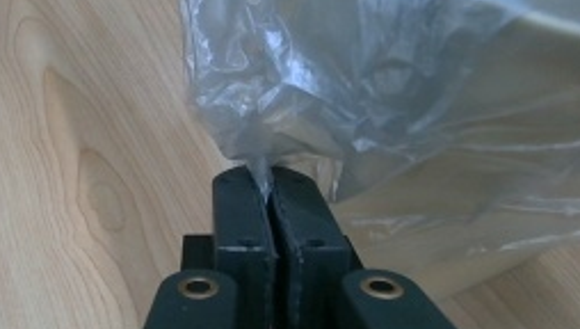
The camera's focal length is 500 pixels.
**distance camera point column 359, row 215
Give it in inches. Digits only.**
5.2

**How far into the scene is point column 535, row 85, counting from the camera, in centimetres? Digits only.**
8.5

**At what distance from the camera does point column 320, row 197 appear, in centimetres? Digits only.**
9.4

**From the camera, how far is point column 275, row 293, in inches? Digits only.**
3.4

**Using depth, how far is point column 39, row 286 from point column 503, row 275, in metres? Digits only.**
0.179

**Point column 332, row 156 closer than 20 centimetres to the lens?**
yes

